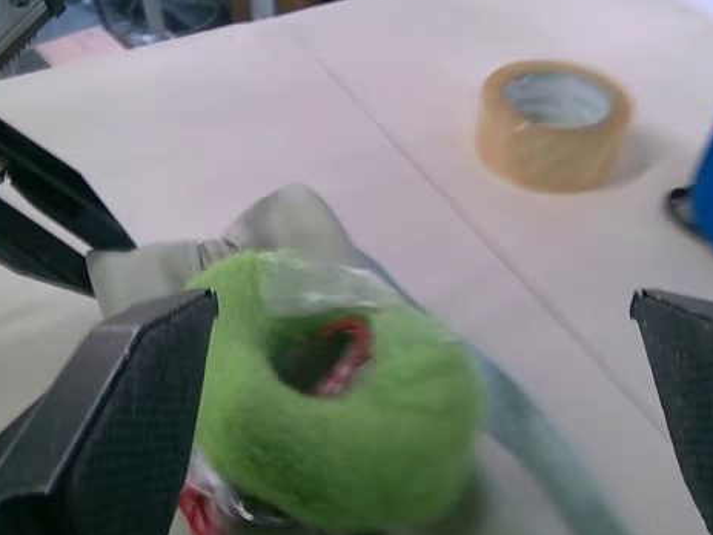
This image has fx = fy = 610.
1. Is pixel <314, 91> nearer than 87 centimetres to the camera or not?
Yes.
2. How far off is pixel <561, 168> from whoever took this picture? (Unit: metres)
Maybe 0.400 metres.
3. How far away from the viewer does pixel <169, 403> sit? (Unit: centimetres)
About 8.0 centimetres.
